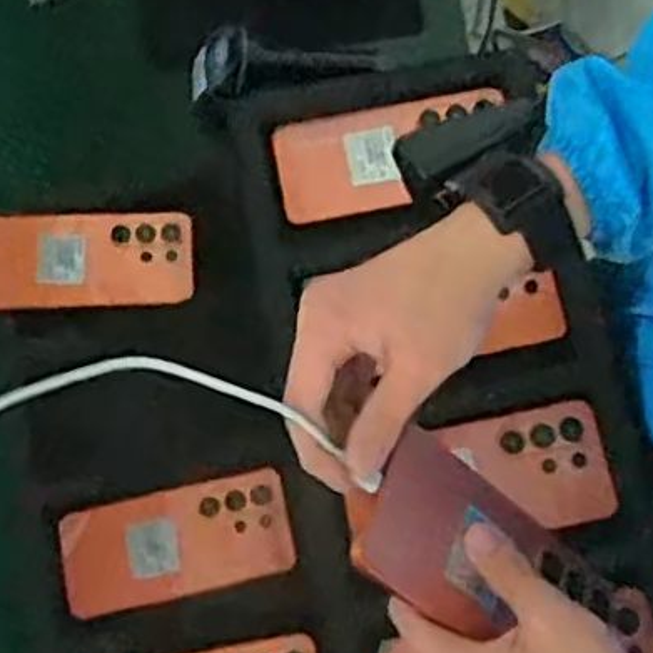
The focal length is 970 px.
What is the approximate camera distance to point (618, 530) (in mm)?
624

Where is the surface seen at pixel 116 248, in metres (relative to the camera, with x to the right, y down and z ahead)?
(-0.175, -0.066, 0.816)

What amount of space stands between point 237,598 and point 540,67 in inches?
18.05

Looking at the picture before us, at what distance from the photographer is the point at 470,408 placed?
0.643 meters

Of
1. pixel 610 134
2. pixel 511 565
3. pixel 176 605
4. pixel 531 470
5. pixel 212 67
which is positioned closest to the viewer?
pixel 610 134

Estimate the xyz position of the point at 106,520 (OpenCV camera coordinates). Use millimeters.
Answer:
(-171, 151, 772)

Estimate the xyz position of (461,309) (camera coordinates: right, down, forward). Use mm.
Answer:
(63, -8, 446)

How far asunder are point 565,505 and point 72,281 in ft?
1.412

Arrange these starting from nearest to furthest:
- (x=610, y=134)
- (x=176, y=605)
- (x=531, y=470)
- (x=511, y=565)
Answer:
(x=610, y=134)
(x=511, y=565)
(x=531, y=470)
(x=176, y=605)

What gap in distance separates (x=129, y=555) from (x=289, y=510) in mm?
128

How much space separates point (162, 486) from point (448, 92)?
1.240ft

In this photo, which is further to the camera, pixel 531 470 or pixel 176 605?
pixel 176 605

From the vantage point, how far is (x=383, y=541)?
458 mm

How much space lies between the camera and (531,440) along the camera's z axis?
2.097 ft

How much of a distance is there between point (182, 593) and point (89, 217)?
314mm

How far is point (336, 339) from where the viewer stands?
0.448m

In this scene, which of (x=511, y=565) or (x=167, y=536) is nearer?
(x=511, y=565)

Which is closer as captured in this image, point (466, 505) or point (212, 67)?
point (466, 505)

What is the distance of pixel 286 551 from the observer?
0.755 metres

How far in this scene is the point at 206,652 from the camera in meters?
0.736

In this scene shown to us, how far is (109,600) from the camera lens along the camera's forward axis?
75.7cm

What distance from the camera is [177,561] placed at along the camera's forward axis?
0.761 metres

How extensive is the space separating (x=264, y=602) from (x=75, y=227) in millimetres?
339
